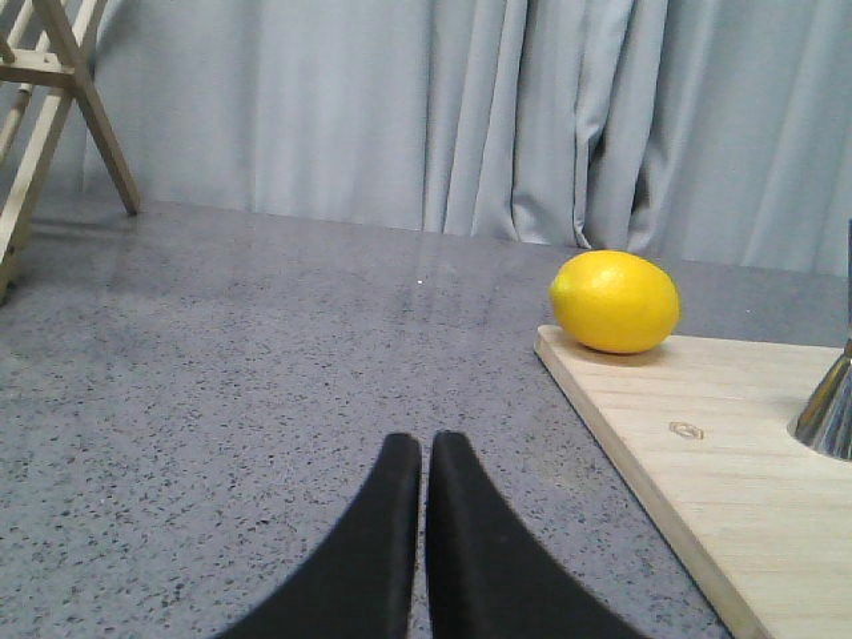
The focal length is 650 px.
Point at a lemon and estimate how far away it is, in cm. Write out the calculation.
Pixel: (614, 298)
Opposite edges: (551, 302), (679, 302)
Apparent span = 679 - 551 = 128 px
Actual span ≈ 7.8 cm
Distance = focal length * actual span / apparent span = 650 * 7.8 / 128 = 39.6 cm
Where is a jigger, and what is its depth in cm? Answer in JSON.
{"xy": [820, 426], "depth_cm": 33.7}
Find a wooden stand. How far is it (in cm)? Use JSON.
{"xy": [55, 65], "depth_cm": 46.7}
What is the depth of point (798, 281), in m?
0.78
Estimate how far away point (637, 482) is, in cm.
30.4
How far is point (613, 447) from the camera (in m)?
0.33
